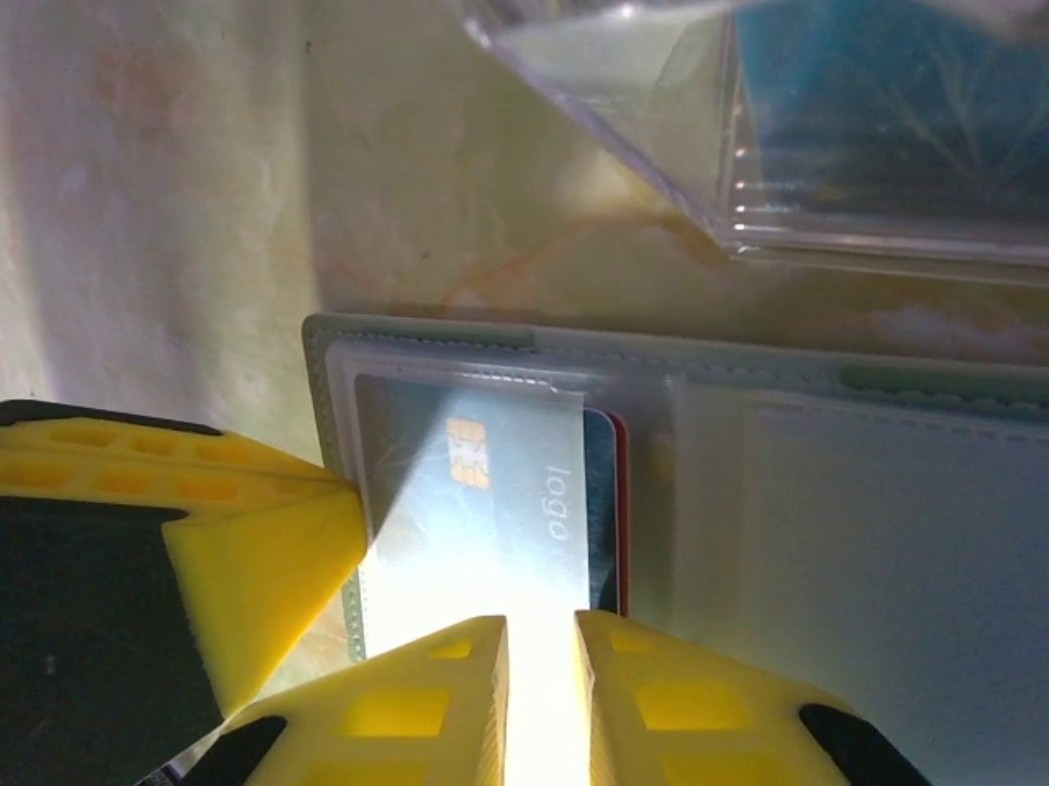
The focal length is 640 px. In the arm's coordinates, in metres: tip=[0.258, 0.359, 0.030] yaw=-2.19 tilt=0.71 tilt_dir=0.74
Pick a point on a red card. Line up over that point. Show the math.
Red card: at (620, 510)
Spot straight below the gripper: (575, 615)
Error right in the image: about 0.008 m
Error up in the image: about 0.022 m
Image right, in the arm's axes = (cos(yaw), sin(yaw)) = (cos(-2.19), sin(-2.19)) = (-0.580, -0.814)
Image up, in the arm's axes = (-sin(yaw), cos(yaw)) = (0.814, -0.580)
Move = error right * image right + error up * image up = 0.008 * (-0.580, -0.814) + 0.022 * (0.814, -0.580) = (0.013, -0.019) m
Target = tip + move = (0.258, 0.359) + (0.013, -0.019) = (0.271, 0.340) m
Distance to move = sqrt(0.013^2 + (-0.019)^2) = 0.023 m
Lined up before moving (within 0.02 m)? 0.023 >= 0.02, so no
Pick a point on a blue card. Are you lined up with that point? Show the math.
Blue card: at (490, 493)
Spot straight below the gripper: (575, 615)
Error right in the image: about -0.015 m
Error up in the image: about 0.018 m
Image right, in the arm's axes = (cos(yaw), sin(yaw)) = (cos(-2.19), sin(-2.19)) = (-0.580, -0.814)
Image up, in the arm's axes = (-sin(yaw), cos(yaw)) = (0.814, -0.580)
Move = error right * image right + error up * image up = -0.015 * (-0.580, -0.814) + 0.018 * (0.814, -0.580) = (0.023, 0.002) m
Target = tip + move = (0.258, 0.359) + (0.023, 0.002) = (0.281, 0.361) m
Distance to move = sqrt(0.023^2 + 0.002^2) = 0.023 m
Lined up (within 0.02 m)? 0.023 >= 0.02, so no
